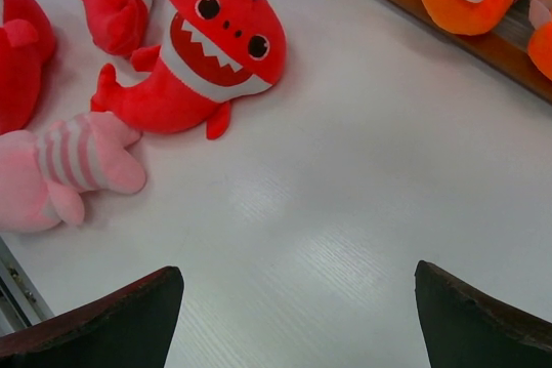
[request] Reading the picture as a north-up map, is the pink striped toy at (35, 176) further south than the red shark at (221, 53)? Return JSON.
[reply] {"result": "yes"}
[request] When the red shark is pulled away from the pink striped toy, which side of the red shark goes last, right or left? Return JSON.
[reply] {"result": "left"}
[request] In a NumPy image array indexed as img[row, col] with row 0 at the top, is the row index of the pink striped toy smaller than that of the red shark? Return JSON.
[reply] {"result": "no"}
[request] Is the red shark's pixel column index in the image higher than the pink striped toy's? Return JSON.
[reply] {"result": "yes"}
